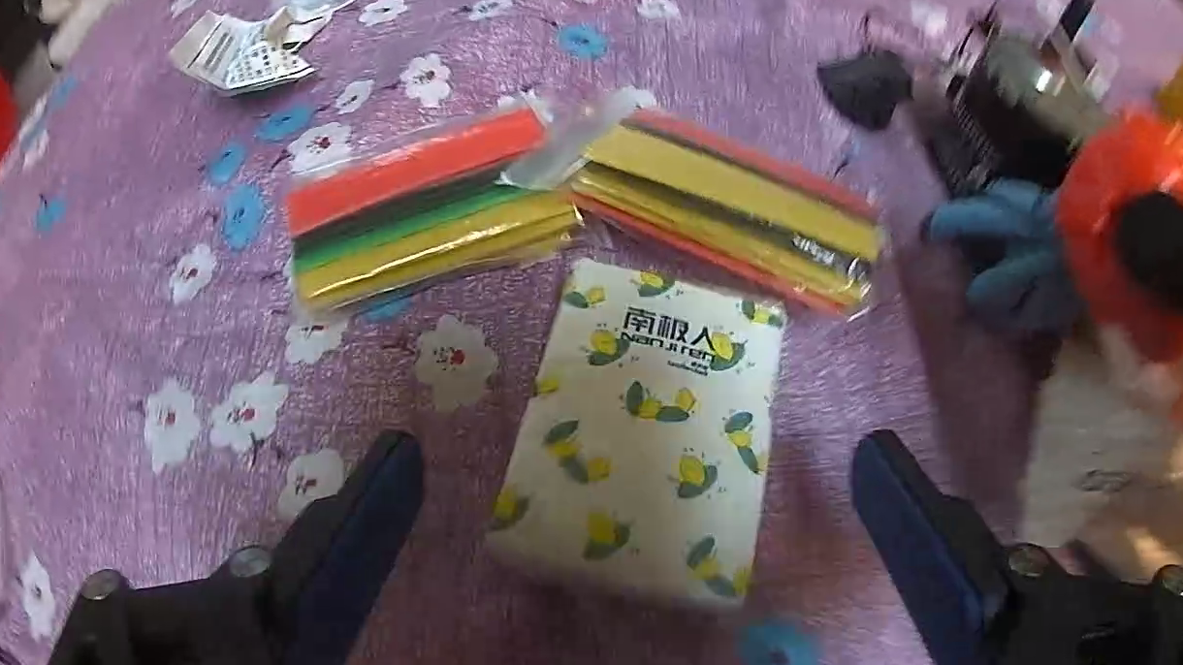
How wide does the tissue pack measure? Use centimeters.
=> 5
